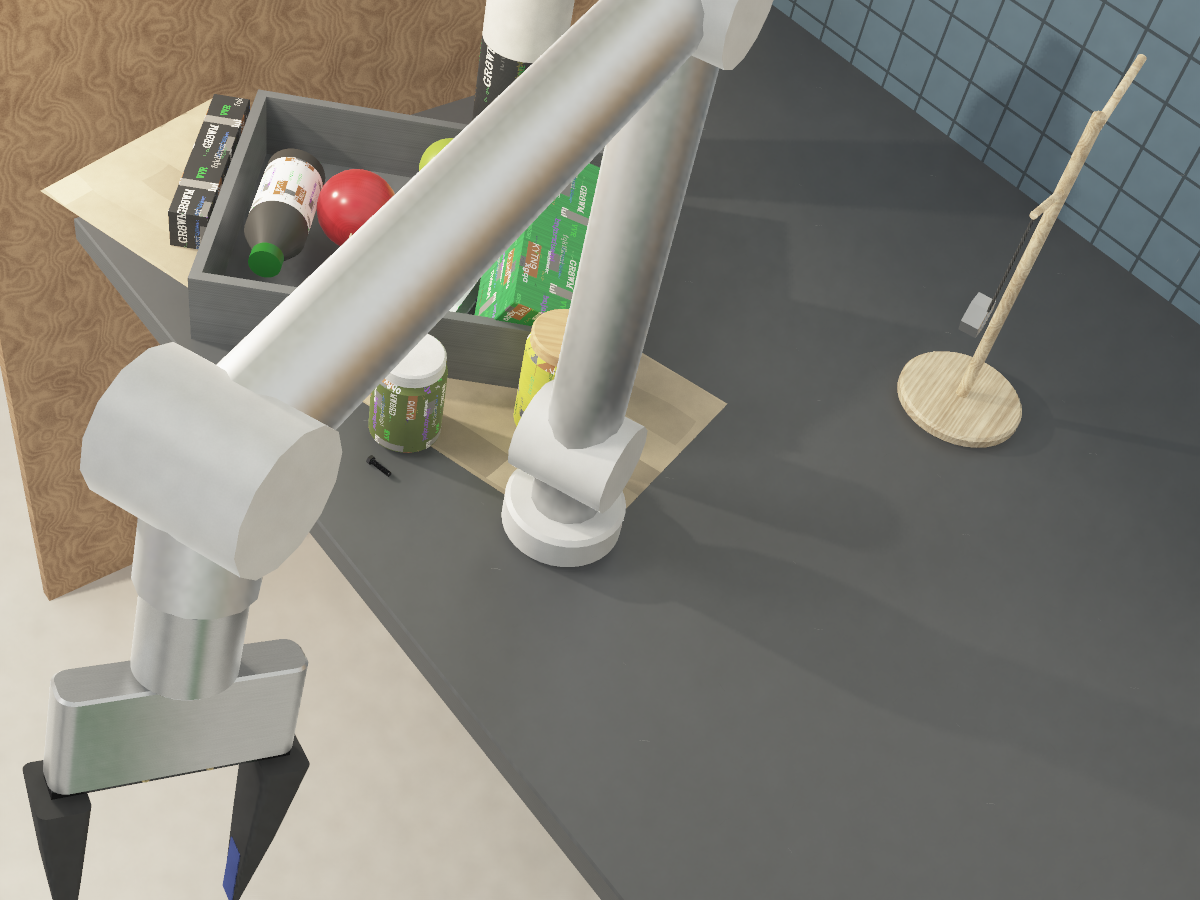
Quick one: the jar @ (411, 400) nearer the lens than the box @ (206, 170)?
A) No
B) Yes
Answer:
B
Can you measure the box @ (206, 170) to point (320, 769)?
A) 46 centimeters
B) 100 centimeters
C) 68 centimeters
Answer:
B
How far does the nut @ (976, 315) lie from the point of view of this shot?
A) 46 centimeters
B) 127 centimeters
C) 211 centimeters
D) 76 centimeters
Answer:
B
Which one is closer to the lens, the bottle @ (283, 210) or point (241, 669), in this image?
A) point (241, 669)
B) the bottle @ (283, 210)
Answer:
A
